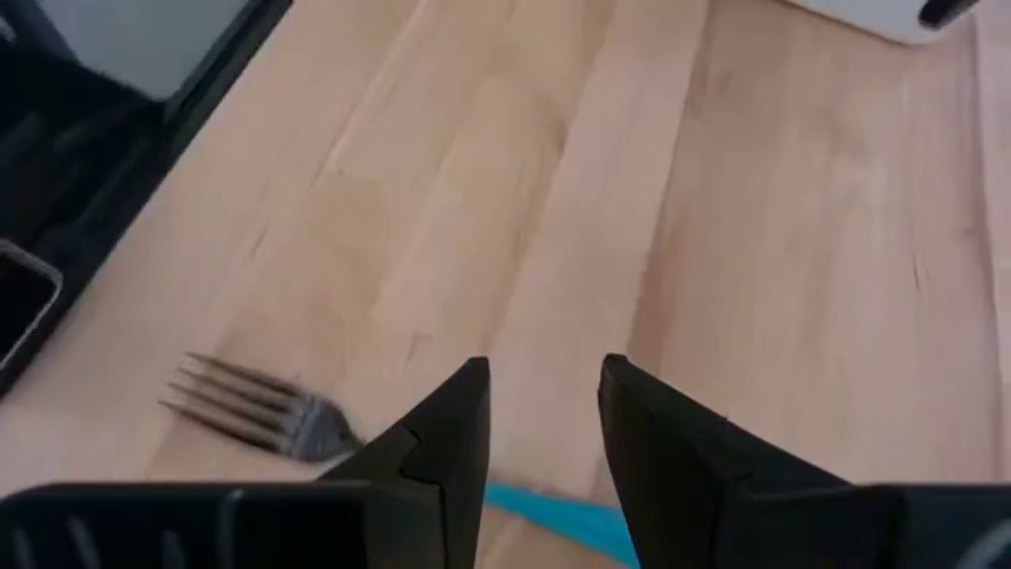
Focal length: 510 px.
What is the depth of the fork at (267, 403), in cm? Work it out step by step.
Real span ~ 2.2 cm
Opposite edges: (252, 444), (277, 378)
Span in the image = sqrt((277 - 252)**2 + (444 - 378)**2) = 71 px
Depth = focal length * real span / span in the image = 510 * 2.2 / 71 = 15.8 cm
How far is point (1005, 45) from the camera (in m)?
0.26
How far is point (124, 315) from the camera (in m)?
0.18
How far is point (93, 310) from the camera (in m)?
0.18
